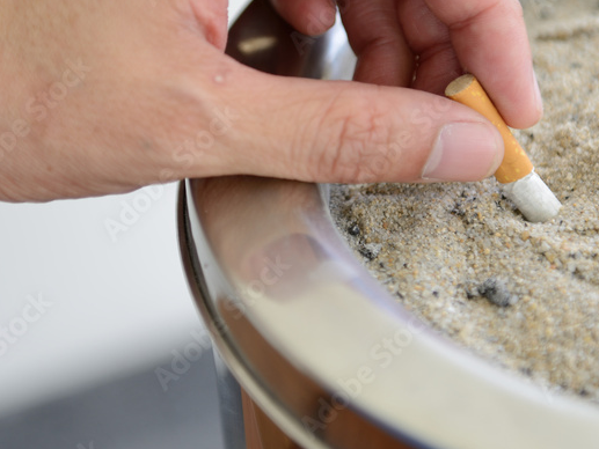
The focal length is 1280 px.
Input: Is the cigarette butt or is the spot at pixel (379, 43) the farther one from the camera?
Output: The spot at pixel (379, 43)
Input: Say how far the orange cigarette paper @ (488, 110) is from the cigarette butt @ (512, 155). Roughly is fine. Don't use digits.
Output: Twelve millimetres
Input: What's the depth to the orange cigarette paper? Roughly is fine. Don't use digits.
Output: Two hundred fifty-three millimetres
